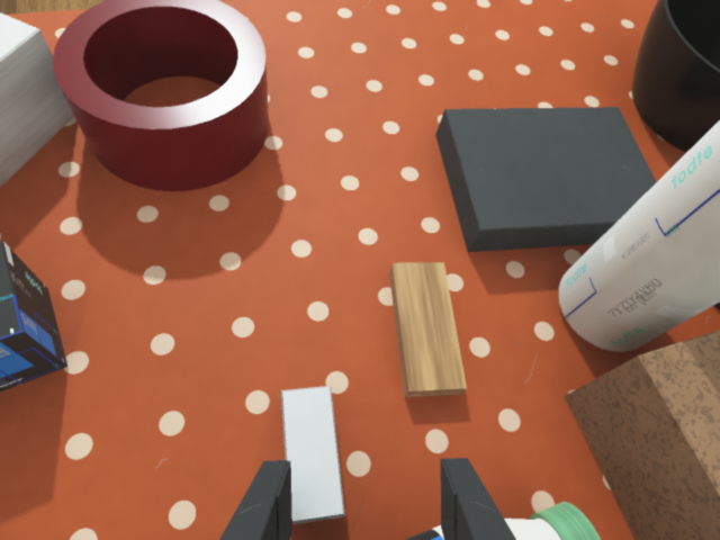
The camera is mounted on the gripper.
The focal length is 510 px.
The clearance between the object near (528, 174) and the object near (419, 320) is 21 mm.
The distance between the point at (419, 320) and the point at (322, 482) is 87 mm.
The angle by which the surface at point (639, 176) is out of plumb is 90 degrees.
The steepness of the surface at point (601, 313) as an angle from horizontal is 90 degrees.
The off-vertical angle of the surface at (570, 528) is 60 degrees.
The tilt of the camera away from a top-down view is 29 degrees.
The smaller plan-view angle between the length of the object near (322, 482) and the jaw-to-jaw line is 83 degrees.
